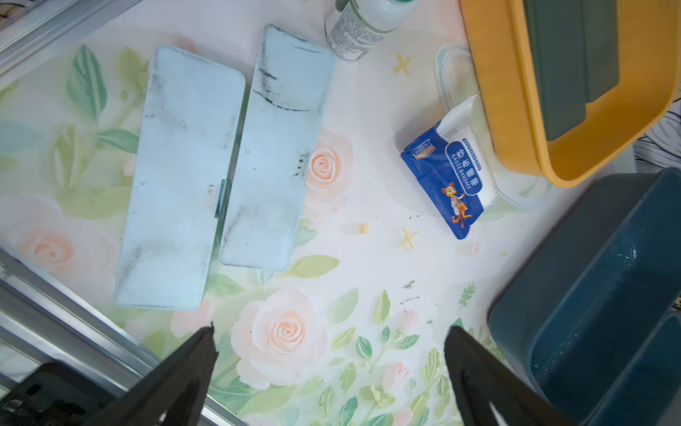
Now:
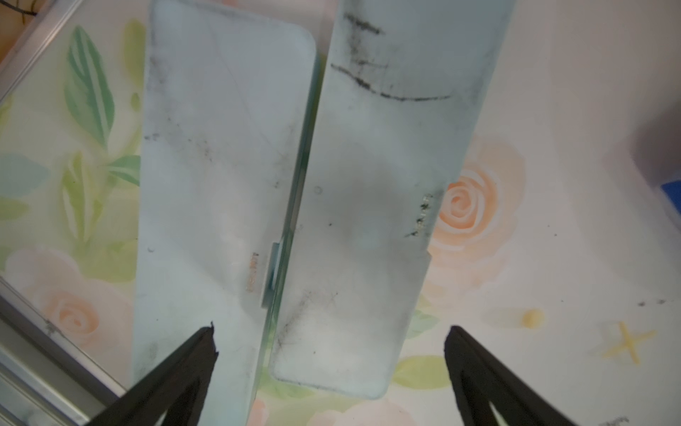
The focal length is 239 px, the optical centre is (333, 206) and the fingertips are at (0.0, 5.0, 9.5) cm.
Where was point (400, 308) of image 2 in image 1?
[293, 215]
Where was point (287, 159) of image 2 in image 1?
[230, 134]
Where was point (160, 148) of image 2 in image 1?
[155, 122]
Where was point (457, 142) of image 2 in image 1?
[314, 131]
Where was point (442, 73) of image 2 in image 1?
[304, 100]
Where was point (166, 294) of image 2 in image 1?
[151, 211]
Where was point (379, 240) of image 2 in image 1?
[279, 178]
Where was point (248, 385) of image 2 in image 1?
[204, 271]
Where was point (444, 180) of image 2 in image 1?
[309, 148]
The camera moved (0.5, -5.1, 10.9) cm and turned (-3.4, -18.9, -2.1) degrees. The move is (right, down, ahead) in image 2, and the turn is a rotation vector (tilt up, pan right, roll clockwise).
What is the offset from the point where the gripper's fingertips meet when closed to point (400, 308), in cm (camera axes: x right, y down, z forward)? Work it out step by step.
Same point in image 1: (293, 215)
Lens distortion: small
With the camera's turn undone = (293, 215) rotated by (3.4, 18.9, 2.1) degrees = (373, 201)
Shift in y = 201 - 308 = -107 px
Pixels from centre = 201 - 206 = -5 px
Depth = (focal length * move down - pixels from centre * move ahead) / shift = (239 * (-5.1) - (-5) * 10.9) / (-107) = (-1218.9 - (-54.5)) / (-107) = -1164.4 / (-107) = 10.9 cm
Right of the camera ≈ 3.1 cm
Down from the camera ≈ 4.4 cm
From the fingertips = (right, down, depth) - fingertips = (3.1, 4.4, 10.9) - (0.0, 5.0, 9.5) = (3.1, -0.6, 1.4) cm
Would closing now pinch that exact spot? no
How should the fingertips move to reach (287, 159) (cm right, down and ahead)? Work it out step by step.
Same point in image 1: (230, 134)
Lens distortion: small, but non-square pixels can throw off triangulation
Estimated depth ≈ 10.0 cm
Right of the camera ≈ -1.9 cm
Down from the camera ≈ -1.8 cm
From the fingertips = (right, down, depth) - fingertips = (-1.9, -1.8, 10.0) - (0.0, 5.0, 9.5) = (-1.9, -6.8, 0.5) cm
Would closing now pinch that exact spot? no
